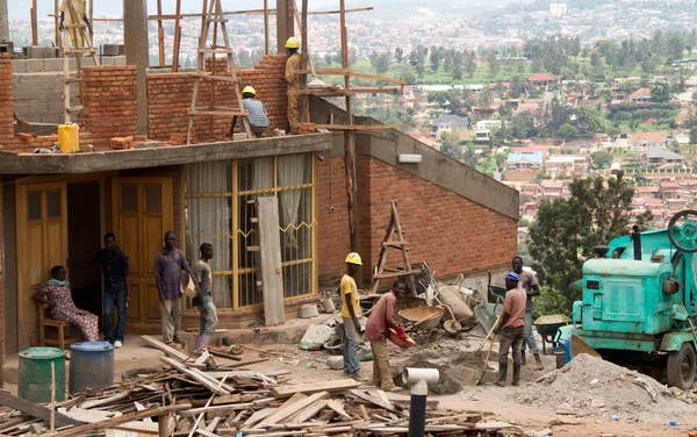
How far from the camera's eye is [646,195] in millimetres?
79688

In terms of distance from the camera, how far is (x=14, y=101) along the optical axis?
18844 mm

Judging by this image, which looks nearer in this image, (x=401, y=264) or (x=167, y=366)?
(x=167, y=366)

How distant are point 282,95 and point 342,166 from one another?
5.97ft

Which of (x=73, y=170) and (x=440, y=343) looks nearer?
(x=73, y=170)

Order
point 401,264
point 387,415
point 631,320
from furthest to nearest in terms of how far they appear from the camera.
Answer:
point 401,264, point 631,320, point 387,415

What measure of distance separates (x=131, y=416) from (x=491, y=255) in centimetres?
1403

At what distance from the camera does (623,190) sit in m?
38.9

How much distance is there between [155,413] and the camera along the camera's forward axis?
39.7 feet

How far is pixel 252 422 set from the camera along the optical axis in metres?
14.0

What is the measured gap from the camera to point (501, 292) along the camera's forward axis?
22109mm

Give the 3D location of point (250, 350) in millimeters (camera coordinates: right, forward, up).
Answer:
(-1413, 18812, -1898)

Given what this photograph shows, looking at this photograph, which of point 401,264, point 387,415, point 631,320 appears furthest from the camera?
point 401,264

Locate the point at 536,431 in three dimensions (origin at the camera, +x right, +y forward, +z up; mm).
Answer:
(2079, 14477, -2362)

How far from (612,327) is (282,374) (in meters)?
4.47

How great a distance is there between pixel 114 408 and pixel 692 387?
314 inches

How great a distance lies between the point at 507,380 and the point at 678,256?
299 cm

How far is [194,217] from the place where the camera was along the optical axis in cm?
1903

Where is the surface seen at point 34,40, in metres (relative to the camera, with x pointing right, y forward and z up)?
(-6.89, 28.66, 3.91)

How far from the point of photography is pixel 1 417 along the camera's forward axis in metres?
14.1

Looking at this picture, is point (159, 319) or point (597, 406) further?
point (159, 319)

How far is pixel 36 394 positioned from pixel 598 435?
649 centimetres

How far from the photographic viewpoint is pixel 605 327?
17.4 metres
